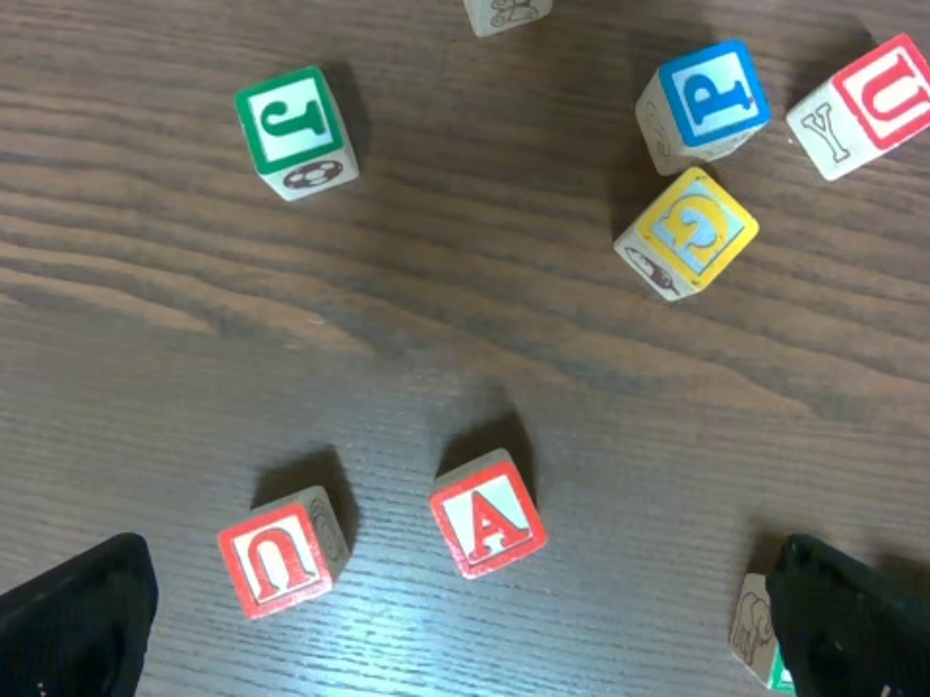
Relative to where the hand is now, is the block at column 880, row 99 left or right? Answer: Going by the photo, right.
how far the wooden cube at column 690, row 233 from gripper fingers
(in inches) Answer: Roughly 5.8 in.
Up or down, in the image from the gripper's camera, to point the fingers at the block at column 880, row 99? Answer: Shift up, then it points at the block at column 880, row 99.
